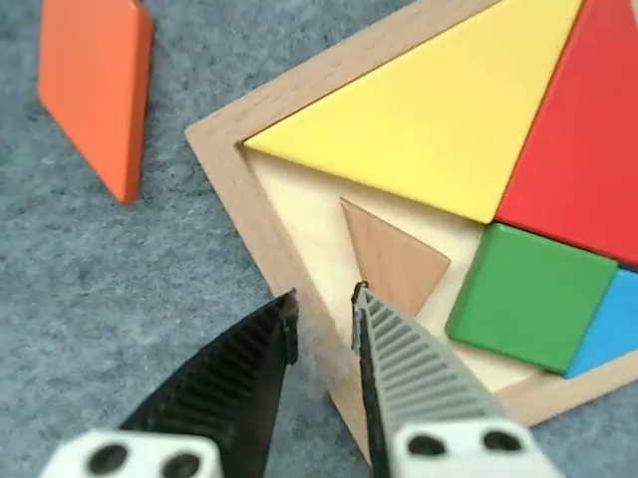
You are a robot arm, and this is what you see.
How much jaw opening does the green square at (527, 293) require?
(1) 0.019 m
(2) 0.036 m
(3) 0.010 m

2

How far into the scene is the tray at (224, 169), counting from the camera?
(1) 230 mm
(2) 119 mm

2

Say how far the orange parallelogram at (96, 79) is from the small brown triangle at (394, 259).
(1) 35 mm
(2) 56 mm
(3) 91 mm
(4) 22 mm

3

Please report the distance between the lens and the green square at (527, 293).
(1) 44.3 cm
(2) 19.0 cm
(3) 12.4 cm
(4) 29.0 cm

3

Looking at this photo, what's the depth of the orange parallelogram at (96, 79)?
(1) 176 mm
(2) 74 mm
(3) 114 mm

3

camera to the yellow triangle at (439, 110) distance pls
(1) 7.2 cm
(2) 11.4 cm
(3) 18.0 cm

2

